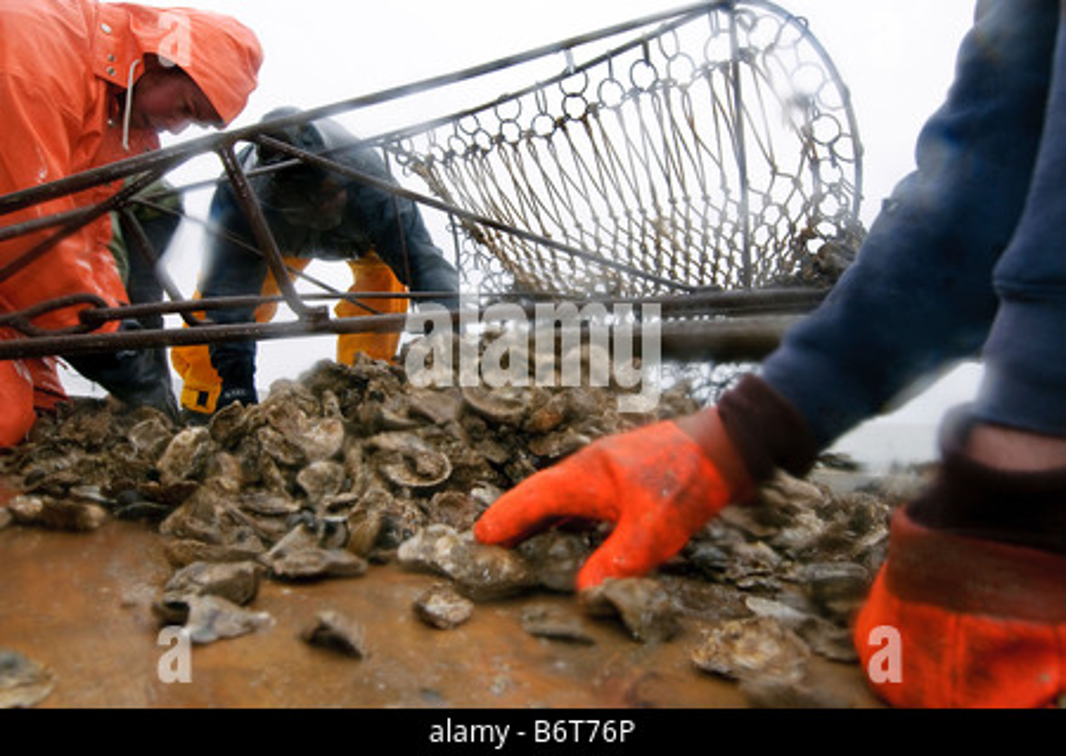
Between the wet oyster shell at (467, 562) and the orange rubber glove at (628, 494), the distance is 13.6 cm.
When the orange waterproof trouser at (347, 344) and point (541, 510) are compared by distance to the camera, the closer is point (541, 510).
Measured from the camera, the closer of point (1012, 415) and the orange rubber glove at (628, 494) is point (1012, 415).
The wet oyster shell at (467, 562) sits 61.5 cm from the camera.
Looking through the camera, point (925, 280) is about 58.7 cm away.
